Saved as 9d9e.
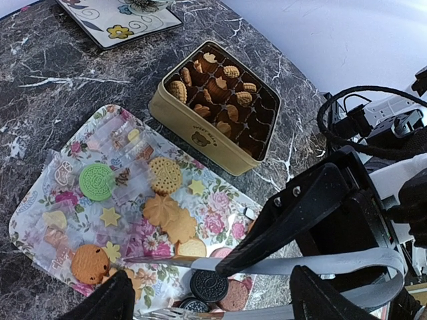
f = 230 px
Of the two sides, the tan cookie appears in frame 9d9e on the left.
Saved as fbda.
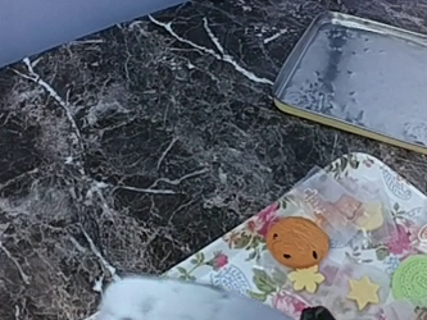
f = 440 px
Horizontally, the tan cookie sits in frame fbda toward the right.
